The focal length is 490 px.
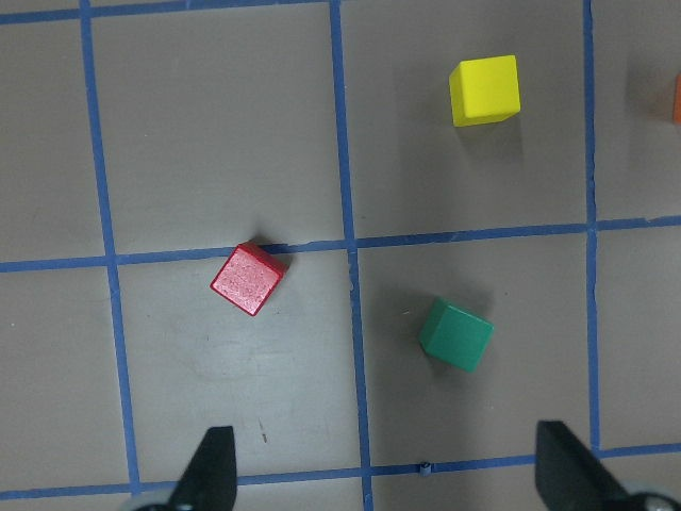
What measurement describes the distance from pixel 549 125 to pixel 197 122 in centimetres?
34.3

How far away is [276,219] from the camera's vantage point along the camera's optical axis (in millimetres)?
486

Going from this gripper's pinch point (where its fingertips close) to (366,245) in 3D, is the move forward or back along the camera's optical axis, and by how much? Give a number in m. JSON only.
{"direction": "forward", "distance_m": 0.329}

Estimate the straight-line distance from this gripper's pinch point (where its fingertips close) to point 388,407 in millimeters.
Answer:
360

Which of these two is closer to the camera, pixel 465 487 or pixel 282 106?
pixel 282 106

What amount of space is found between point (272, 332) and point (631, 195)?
15.11 inches

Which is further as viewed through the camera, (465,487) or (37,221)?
(465,487)

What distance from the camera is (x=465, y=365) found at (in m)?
0.448

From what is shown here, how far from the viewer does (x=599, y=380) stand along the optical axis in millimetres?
506

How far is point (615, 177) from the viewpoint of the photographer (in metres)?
0.487

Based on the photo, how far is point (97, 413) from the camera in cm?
50.1

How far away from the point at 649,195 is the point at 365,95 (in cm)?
30.0

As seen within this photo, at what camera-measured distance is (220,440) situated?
13.5 cm

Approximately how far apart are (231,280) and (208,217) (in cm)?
8.2

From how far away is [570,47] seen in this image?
47.5cm

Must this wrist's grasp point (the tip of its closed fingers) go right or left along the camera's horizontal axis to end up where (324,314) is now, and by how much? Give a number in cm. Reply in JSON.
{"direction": "left", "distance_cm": 3.3}

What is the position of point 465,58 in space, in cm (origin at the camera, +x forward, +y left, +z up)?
(47.4, -11.6, 18.9)

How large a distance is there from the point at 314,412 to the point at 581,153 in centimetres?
37.2

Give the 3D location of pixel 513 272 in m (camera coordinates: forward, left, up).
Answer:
(0.494, -0.169, -0.017)

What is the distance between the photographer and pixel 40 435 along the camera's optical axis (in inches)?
19.78

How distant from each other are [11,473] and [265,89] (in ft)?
1.545

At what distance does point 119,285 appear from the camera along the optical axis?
1.606 ft

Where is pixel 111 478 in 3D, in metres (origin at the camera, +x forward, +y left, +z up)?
(0.508, 0.242, -0.232)

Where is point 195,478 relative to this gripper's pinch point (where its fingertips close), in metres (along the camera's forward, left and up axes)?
(-0.044, 0.047, 0.005)
